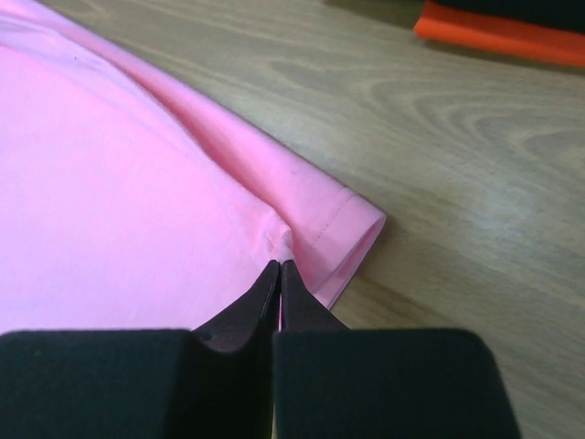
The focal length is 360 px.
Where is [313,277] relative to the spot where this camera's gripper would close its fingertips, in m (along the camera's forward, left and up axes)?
(0.028, -0.015, -0.008)

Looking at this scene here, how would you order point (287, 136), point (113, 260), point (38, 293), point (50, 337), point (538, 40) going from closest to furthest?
point (50, 337)
point (538, 40)
point (287, 136)
point (113, 260)
point (38, 293)

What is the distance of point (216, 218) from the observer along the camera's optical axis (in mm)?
206

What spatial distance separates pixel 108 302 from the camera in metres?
0.236

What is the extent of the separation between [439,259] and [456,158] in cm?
4.7

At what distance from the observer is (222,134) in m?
0.201

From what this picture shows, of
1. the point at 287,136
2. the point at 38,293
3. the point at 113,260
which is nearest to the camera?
the point at 287,136

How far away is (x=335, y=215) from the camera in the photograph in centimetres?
17.3

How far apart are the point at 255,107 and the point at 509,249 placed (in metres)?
0.146

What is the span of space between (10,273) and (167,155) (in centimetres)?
16.7

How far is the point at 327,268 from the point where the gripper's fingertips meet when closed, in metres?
0.032

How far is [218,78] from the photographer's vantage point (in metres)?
0.210

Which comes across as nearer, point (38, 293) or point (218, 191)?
point (218, 191)

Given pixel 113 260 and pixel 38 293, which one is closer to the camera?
pixel 113 260

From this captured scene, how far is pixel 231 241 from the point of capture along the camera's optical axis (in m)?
0.203

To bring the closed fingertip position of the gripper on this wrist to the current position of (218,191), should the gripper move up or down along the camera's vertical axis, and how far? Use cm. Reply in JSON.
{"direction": "up", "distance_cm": 3.6}

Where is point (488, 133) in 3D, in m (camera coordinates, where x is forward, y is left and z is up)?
(0.162, -0.088, 0.040)

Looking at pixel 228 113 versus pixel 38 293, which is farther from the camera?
pixel 38 293

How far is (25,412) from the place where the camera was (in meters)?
0.030

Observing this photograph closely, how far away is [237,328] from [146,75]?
0.195m

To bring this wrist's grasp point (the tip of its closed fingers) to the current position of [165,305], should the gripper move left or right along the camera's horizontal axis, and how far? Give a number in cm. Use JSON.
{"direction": "left", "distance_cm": 7.3}

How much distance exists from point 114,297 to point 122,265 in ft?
0.073

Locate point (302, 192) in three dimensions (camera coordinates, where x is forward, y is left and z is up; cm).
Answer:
(18.1, -0.4, 1.5)

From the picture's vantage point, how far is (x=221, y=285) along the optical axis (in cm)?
20.6

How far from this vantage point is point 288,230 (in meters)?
0.179

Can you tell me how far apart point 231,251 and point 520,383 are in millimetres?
153

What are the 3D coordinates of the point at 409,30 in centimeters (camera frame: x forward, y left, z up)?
(17.3, -5.6, 9.3)
